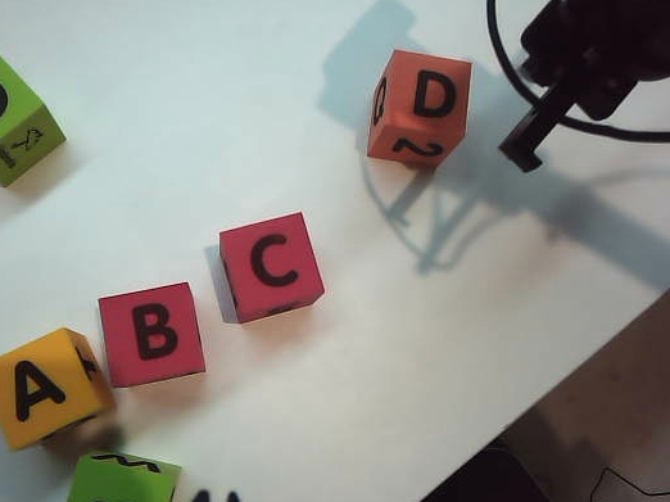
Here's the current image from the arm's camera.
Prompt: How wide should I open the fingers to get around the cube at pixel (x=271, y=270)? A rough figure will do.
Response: 52 millimeters.

